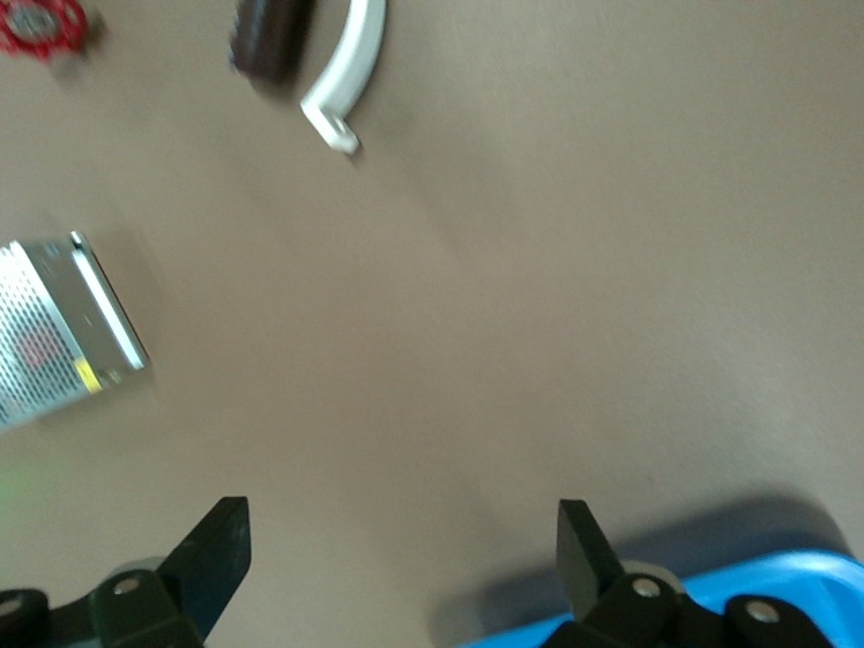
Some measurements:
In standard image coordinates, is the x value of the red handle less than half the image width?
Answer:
yes
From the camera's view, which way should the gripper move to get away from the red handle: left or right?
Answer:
right
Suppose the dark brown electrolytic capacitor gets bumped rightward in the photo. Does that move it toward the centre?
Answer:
yes
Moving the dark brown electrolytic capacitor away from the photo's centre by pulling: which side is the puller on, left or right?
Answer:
left
